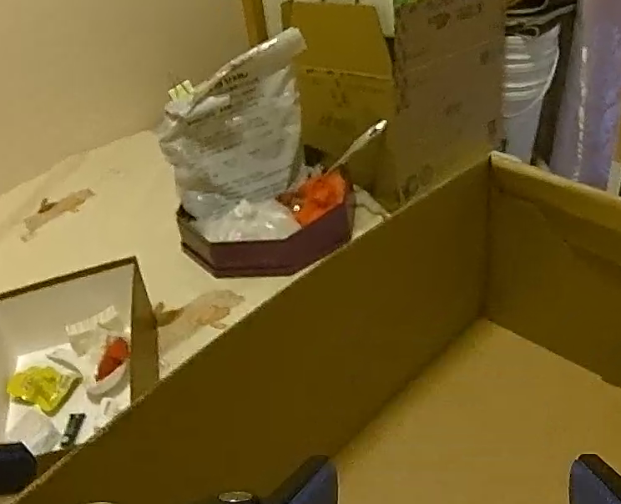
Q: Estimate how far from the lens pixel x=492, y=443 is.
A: Pixel x=492, y=443 is at a depth of 33.1 centimetres.
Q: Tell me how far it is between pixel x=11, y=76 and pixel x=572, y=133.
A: The 3D distance between pixel x=11, y=76 and pixel x=572, y=133 comes to 143.4 centimetres.
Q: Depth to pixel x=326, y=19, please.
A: Pixel x=326, y=19 lies at roughly 103.5 centimetres from the camera.
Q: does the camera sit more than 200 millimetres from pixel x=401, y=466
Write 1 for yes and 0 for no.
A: 1
